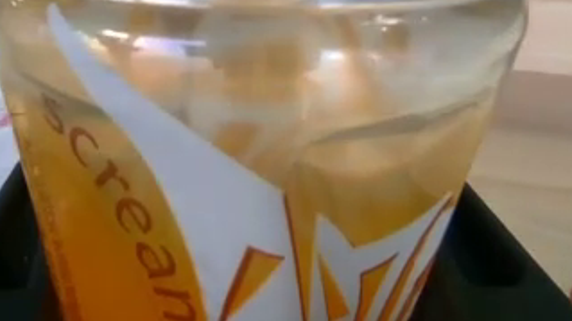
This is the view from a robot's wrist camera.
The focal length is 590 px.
3D dist the point at <345, 250> to the point at <490, 268>: 27 mm
3D dist the point at <528, 302> to the point at <554, 198>: 419 mm
3D dist the point at <562, 85> to the point at <67, 251>: 619 mm
farther one between the point at <187, 165> and the point at <490, 268>: The point at <490, 268>
the point at <562, 85> depth from viewpoint: 614 mm
depth to the point at <67, 251>: 73 mm
